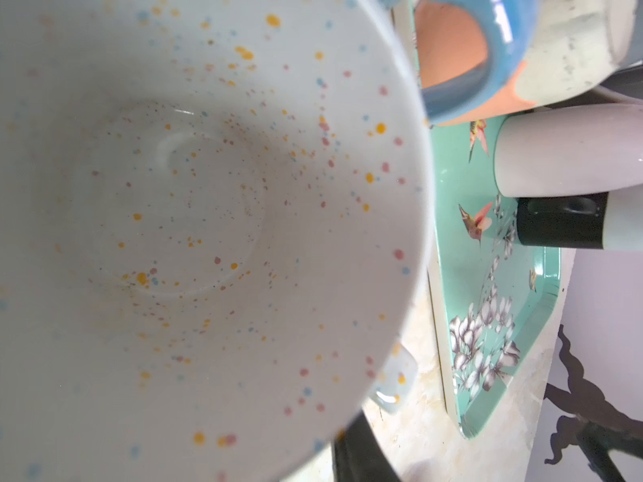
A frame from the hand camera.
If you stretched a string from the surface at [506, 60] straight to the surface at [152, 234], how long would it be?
13.3 cm
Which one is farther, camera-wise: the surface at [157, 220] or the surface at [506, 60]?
I think the surface at [157, 220].
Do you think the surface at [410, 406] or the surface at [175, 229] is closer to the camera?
The surface at [175, 229], by the look of it.
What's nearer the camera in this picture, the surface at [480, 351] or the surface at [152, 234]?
It's the surface at [152, 234].
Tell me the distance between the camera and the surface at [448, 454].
32.3 cm from the camera.
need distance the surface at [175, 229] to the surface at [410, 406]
25.2 cm
